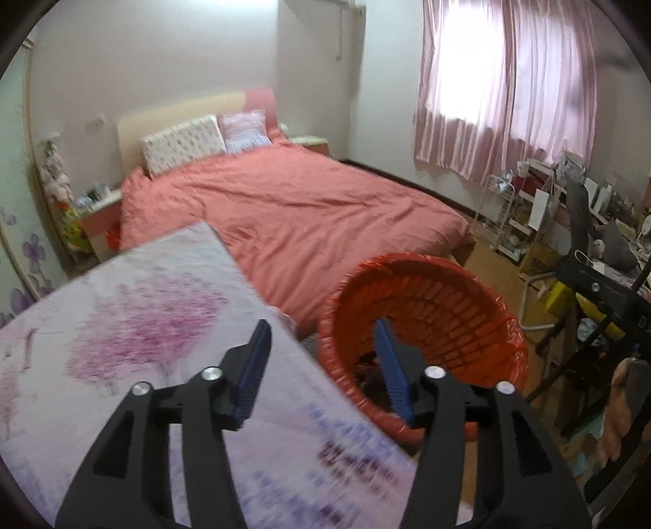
Of the floral-print box seen at <134, 338> and the surface at <398, 103>, the one nearer the lens is the floral-print box seen at <134, 338>.
From the lens, the surface at <440, 121> is about 1.91m away.
Seen from the camera, the surface at <233, 332> lies at a depth of 0.25m.
The surface at <145, 167> has a depth from the camera of 1.51m.
distance from the surface at <362, 203> to the floral-print box seen at <134, 338> is roughly 1.03m
The distance from the camera to the surface at <213, 113> comes out to 1.71m.
